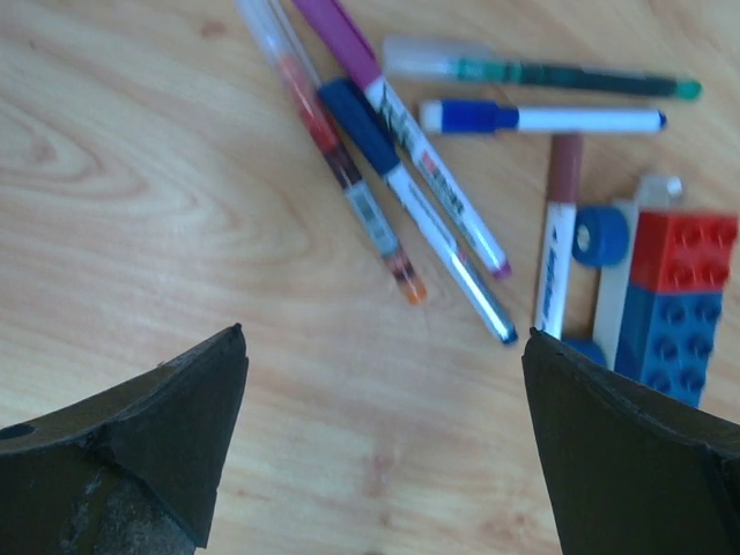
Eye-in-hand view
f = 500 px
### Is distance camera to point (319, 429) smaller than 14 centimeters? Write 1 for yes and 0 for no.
0

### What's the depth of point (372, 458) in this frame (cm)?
25 centimeters.

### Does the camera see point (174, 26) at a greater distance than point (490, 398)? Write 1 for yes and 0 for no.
0

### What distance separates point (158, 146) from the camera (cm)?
19 centimeters.

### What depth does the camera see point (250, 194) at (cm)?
20 centimeters.

